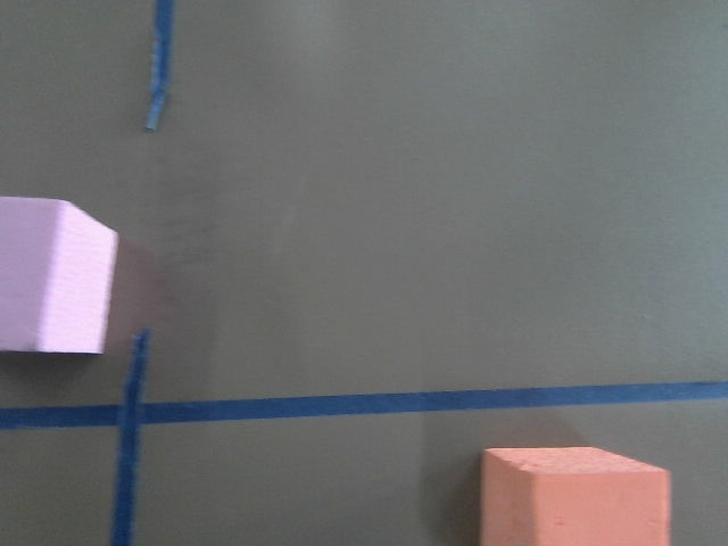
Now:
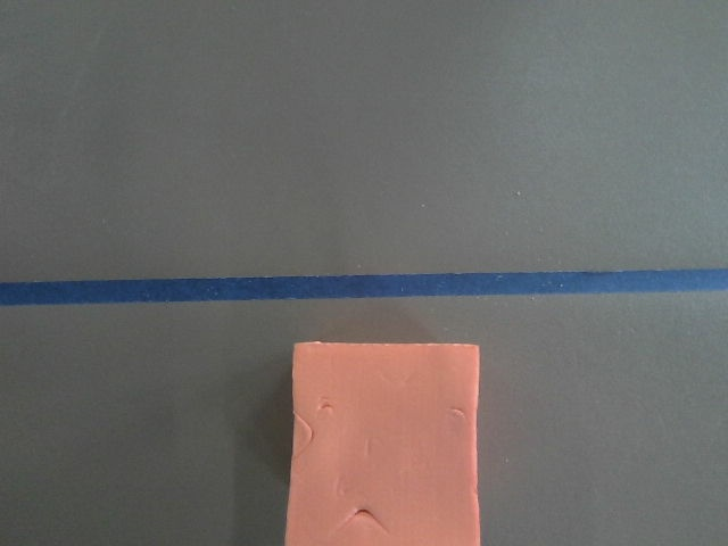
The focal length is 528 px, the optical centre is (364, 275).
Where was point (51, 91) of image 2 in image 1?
[324, 240]
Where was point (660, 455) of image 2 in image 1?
out of view
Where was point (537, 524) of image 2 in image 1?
out of view
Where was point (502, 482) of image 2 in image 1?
out of view
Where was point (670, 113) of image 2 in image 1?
out of view
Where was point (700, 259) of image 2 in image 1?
out of view
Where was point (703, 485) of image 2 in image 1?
out of view
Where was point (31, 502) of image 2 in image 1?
out of view
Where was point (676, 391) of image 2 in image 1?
out of view
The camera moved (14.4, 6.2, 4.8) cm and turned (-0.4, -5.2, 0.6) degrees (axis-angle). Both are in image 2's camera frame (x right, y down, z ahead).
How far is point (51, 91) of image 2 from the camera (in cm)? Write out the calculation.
Match in image 1: (324, 240)
Lens distortion: small
Corrected for the turn = (324, 240) rotated by (0.4, 5.2, -0.6) degrees = (372, 237)
Parallax in x = 372 - 51 = 321 px
Pixels from centre = 372 - 364 = 8 px
Depth = (focal length * move right - pixels from centre * move ahead) / parallax = (528 * 14.4 - 8 * 4.8) / 321 = (7603.2 - 38.4) / 321 = 7564.8 / 321 = 23.6 cm
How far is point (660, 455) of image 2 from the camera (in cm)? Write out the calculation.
Match in image 1: out of view, so can't triangulate
Estimated depth ~ 21.7 cm
